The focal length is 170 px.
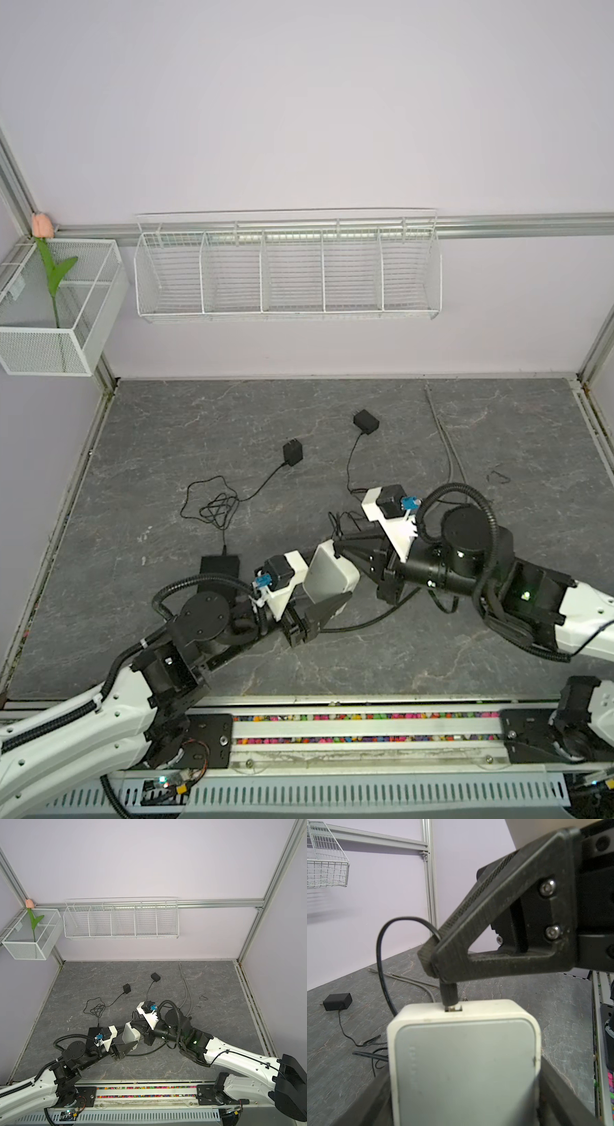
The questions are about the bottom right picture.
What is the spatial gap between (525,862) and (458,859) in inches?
30.80

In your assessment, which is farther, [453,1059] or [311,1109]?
[311,1109]

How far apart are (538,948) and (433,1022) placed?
70 mm

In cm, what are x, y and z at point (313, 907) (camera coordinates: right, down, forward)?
(-43.3, -17.8, 51.5)

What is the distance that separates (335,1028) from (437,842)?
30.50 inches

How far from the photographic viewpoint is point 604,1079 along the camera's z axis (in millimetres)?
287

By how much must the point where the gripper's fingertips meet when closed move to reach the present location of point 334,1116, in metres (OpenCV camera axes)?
(-0.176, 0.137, 0.152)

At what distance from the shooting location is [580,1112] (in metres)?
0.064

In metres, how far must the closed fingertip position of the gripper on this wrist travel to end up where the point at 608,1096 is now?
0.314

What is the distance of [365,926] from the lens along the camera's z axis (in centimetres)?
65.0

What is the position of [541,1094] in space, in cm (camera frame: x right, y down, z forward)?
(3.8, 5.3, 8.1)

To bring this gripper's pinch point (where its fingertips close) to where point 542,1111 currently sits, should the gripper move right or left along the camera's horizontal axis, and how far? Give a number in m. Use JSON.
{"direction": "right", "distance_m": 0.037}

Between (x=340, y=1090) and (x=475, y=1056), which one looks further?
(x=340, y=1090)

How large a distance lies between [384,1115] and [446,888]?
2.833 feet

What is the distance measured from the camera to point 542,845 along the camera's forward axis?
0.076 meters

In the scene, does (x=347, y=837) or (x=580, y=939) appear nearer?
(x=580, y=939)

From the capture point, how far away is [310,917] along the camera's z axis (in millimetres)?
514

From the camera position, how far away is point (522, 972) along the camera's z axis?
0.091 meters

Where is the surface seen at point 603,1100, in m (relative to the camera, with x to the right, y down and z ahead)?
(0.218, 0.183, 0.262)

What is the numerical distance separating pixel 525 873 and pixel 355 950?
0.692 metres

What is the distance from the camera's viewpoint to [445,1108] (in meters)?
0.082

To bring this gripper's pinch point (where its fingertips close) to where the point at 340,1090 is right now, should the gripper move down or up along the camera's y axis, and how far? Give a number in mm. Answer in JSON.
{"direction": "down", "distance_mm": 122}

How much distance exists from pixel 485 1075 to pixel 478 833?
80.0 centimetres

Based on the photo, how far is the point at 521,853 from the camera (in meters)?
0.084

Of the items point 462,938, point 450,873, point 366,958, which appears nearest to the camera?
point 462,938

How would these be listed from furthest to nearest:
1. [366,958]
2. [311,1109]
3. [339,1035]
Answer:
[366,958] → [339,1035] → [311,1109]

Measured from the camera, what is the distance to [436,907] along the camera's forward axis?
0.888m
